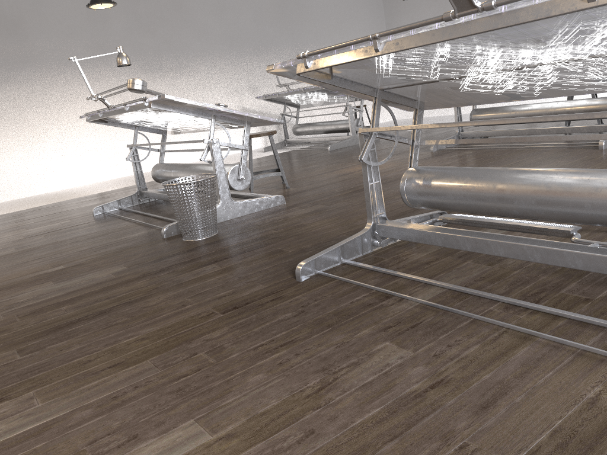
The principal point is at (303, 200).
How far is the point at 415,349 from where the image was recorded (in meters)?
1.51

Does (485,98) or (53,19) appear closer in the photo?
(485,98)

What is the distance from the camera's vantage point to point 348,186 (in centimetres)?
431

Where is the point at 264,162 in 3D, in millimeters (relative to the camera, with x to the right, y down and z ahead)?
(-531, -520, 7177)

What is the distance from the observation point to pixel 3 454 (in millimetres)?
1314

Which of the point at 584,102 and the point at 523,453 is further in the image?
the point at 584,102

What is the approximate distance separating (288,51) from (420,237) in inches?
327

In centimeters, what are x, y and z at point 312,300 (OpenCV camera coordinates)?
(3, 38, 200)

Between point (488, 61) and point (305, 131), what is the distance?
691cm

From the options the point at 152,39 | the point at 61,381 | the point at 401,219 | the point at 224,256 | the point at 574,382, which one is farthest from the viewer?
the point at 152,39

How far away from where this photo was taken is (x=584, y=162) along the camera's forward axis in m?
3.79

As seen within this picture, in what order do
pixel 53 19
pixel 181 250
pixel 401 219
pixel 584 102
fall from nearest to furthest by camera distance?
pixel 401 219, pixel 181 250, pixel 584 102, pixel 53 19

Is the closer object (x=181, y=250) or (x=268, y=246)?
(x=268, y=246)

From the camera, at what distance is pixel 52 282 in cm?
283

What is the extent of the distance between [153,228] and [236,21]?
6.38 meters

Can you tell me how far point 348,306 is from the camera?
189 cm

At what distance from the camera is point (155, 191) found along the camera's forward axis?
482 cm

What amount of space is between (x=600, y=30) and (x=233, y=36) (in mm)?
8453

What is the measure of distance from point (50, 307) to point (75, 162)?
597 centimetres

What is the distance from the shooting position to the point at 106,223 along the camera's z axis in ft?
14.3

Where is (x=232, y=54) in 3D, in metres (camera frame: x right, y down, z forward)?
(-1.25, -2.56, 9.25)

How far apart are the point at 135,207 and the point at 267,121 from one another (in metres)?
1.92

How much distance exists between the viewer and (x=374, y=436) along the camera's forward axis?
45.8 inches
